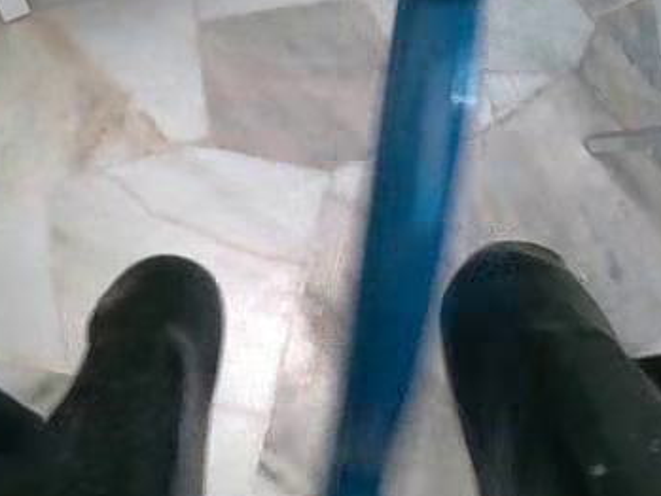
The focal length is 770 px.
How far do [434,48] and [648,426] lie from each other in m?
0.045

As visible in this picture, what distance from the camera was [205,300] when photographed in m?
0.101

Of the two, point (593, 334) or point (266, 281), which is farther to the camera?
point (266, 281)

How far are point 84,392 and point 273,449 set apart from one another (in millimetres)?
712

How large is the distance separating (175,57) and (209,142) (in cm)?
13.3

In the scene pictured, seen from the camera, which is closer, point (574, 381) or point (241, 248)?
point (574, 381)

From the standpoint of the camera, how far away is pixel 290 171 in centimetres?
89.3

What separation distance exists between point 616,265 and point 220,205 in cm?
44.7

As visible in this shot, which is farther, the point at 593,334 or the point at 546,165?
the point at 546,165

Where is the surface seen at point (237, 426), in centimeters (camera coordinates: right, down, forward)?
(-9.5, 18.0, 76.8)

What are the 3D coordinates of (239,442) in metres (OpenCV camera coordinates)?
(-0.092, 0.194, 0.762)

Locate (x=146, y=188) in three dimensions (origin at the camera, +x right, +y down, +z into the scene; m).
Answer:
(-0.213, -0.069, 0.871)

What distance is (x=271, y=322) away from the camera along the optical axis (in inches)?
32.09

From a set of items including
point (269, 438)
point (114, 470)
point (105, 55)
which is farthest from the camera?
point (105, 55)

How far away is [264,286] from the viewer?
2.729 feet

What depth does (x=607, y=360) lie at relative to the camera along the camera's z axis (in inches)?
2.92

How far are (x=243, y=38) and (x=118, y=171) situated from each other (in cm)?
24.0

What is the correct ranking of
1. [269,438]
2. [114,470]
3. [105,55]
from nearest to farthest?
[114,470]
[269,438]
[105,55]

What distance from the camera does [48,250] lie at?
2.722 ft

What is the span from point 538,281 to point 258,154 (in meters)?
0.828

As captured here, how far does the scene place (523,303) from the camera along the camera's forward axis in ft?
0.275

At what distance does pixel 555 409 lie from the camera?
0.076 meters

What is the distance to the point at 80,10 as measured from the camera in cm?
96.8
